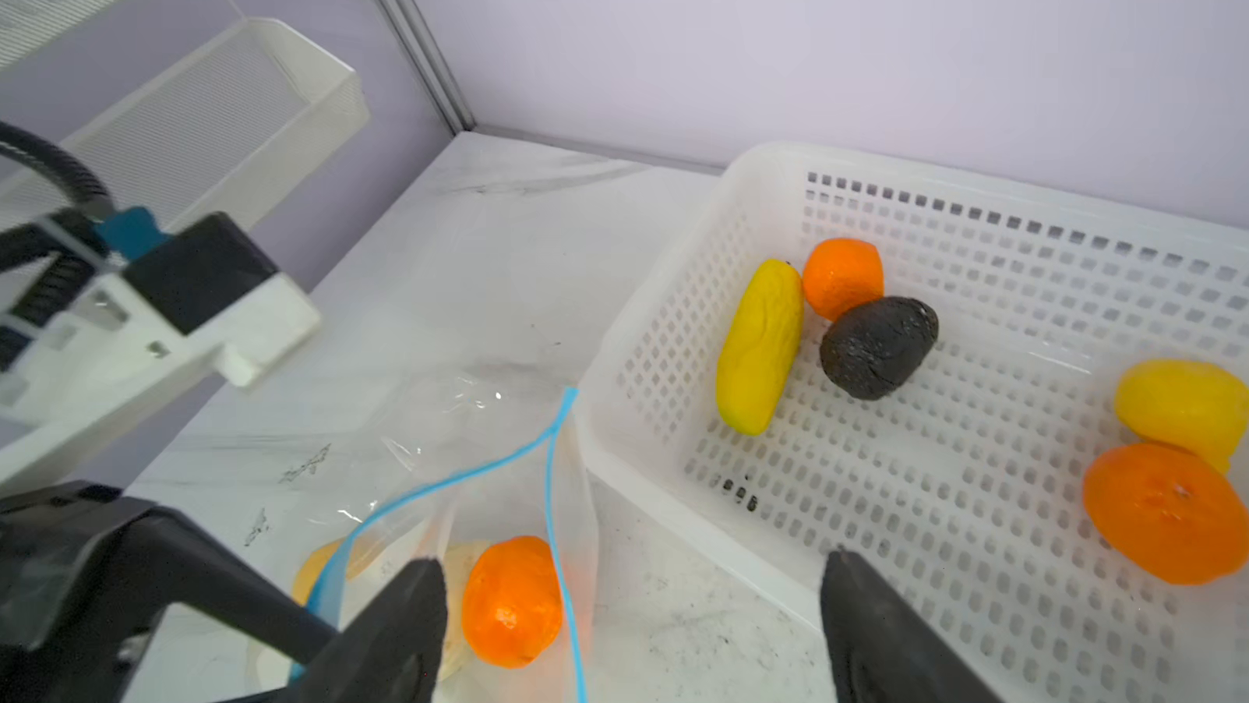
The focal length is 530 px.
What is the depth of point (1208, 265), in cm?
27.1
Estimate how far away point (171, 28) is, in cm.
47.4
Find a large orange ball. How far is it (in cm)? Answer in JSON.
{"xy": [1166, 513], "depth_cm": 25.2}
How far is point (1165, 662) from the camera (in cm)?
25.5
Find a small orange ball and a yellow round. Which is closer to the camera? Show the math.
Small orange ball: at (843, 277), depth ≈ 36.9 cm
Yellow round: at (1183, 408), depth ≈ 27.4 cm
Compare the depths: 27.4 < 36.9
Closer: yellow round
